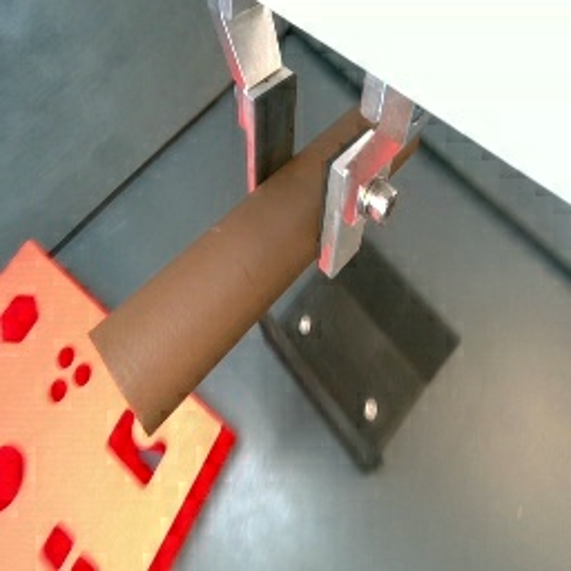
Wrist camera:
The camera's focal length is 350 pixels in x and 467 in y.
**Question:** What's the camera depth reading for the surface at <342, 440>?
[A] 285 millimeters
[B] 188 millimeters
**Answer:** [A] 285 millimeters

**Question:** Checking: how far is the surface at <331, 59> from my camera right now?
[A] 405 millimeters
[B] 3239 millimeters
[C] 1620 millimeters
[D] 810 millimeters
**Answer:** [A] 405 millimeters

**Question:** The surface at <47, 63> from the surface at <18, 103>, distance?
[A] 8 millimeters
[B] 86 millimeters
[C] 40 millimeters
[D] 18 millimeters
**Answer:** [C] 40 millimeters

**Question:** From the camera's point of view, how much farther is the surface at <47, 63> than the surface at <449, 491>?
[A] 31 millimeters
[B] 14 millimeters
[C] 68 millimeters
**Answer:** [C] 68 millimeters

**Question:** If I'm looking through this camera, how far away is the surface at <18, 103>?
[A] 330 millimeters
[B] 536 millimeters
**Answer:** [A] 330 millimeters

**Question:** Depth estimate for the surface at <487, 262>, please.
[A] 175 millimeters
[B] 96 millimeters
[C] 320 millimeters
[D] 53 millimeters
**Answer:** [C] 320 millimeters

**Question:** How far does the surface at <465, 288> lie from the point of view of this shot?
[A] 75 millimeters
[B] 314 millimeters
[C] 154 millimeters
[D] 37 millimeters
**Answer:** [B] 314 millimeters

